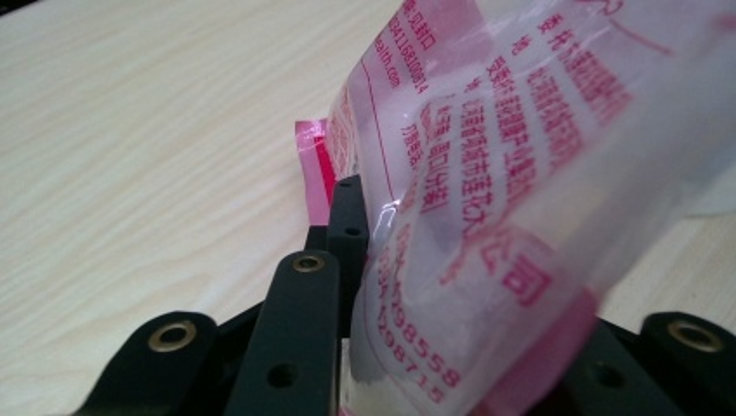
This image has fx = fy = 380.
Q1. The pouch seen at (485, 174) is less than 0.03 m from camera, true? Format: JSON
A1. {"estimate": false}

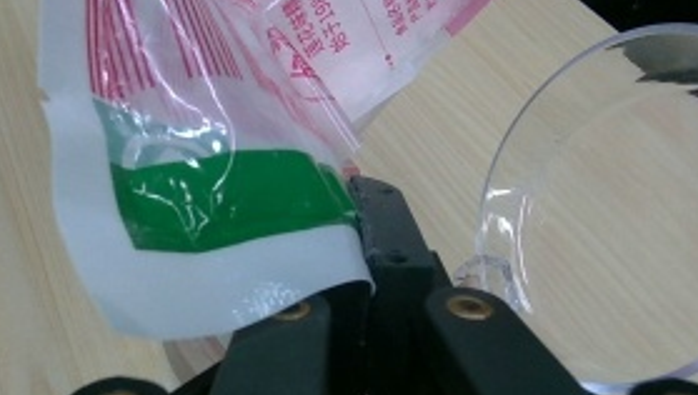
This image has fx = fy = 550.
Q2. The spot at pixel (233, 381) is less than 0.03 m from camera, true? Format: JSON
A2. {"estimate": false}

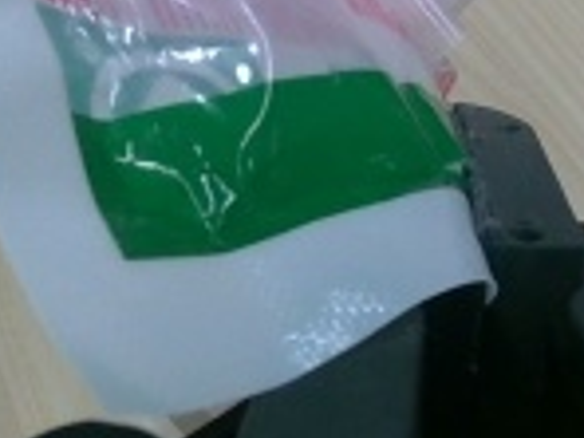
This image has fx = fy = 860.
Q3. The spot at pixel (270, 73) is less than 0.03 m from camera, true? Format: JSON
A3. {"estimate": false}

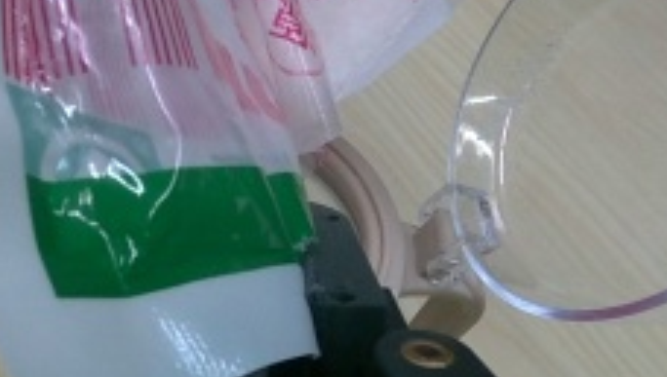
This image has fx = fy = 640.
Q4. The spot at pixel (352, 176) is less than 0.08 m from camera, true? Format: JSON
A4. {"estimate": false}

